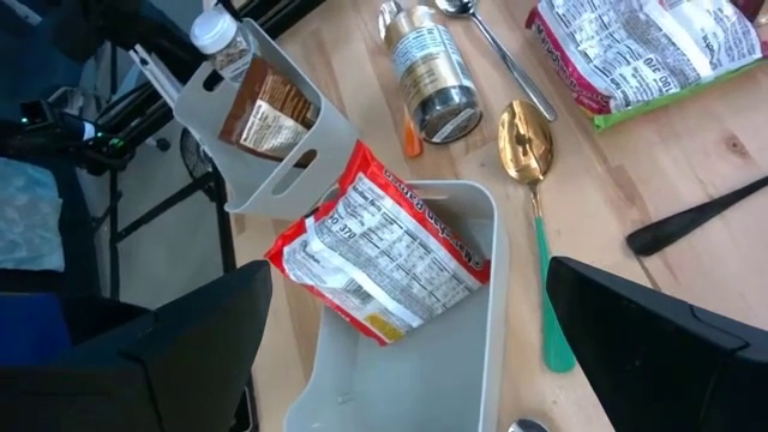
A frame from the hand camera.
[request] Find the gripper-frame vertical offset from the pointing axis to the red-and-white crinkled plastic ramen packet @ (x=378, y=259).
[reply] down by 7.0 centimetres
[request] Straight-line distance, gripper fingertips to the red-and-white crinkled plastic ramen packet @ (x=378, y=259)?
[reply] approx. 16.5 centimetres
